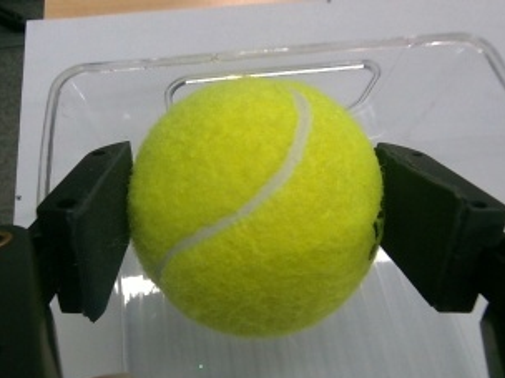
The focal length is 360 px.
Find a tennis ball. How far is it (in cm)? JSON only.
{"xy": [254, 186], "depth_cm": 7.9}
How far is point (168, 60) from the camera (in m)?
0.127
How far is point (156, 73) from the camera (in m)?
0.130
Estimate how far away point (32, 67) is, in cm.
22.1
